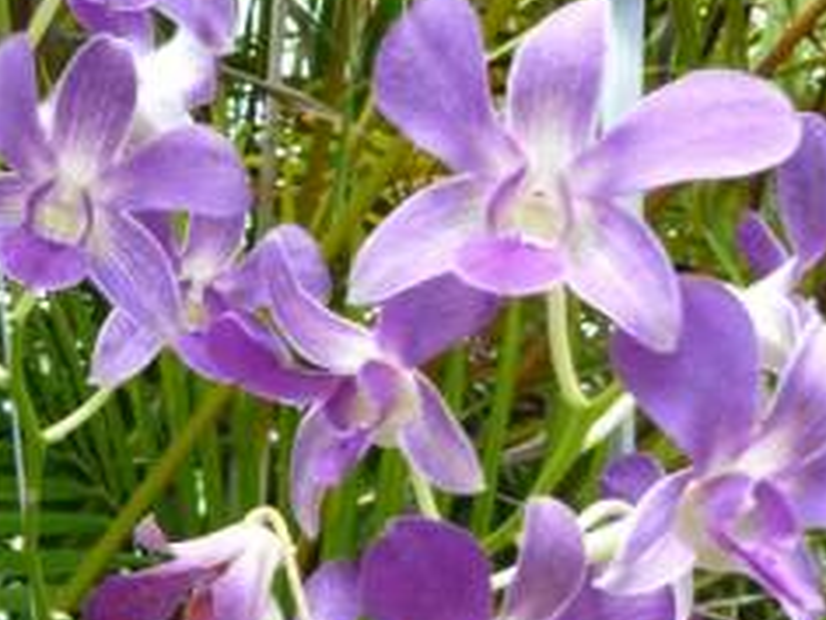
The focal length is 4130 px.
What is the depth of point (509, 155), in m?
0.646
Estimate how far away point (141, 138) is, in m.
0.684
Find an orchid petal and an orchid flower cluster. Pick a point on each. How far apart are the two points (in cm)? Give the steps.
Orchid petal: at (691, 134), depth ≈ 64.0 cm
Orchid flower cluster: at (288, 331), depth ≈ 65.4 cm
Gap in the image plane ≈ 6.9 cm
Depth gap = 65.4 − 64.0 = 1.4 cm
Distance = √(gap in the image plane² + depth gap²) = √(6.9² + 1.4²) = 7.0 cm
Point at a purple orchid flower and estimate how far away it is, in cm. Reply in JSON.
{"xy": [551, 162], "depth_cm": 64.5}
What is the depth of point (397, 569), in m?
0.648
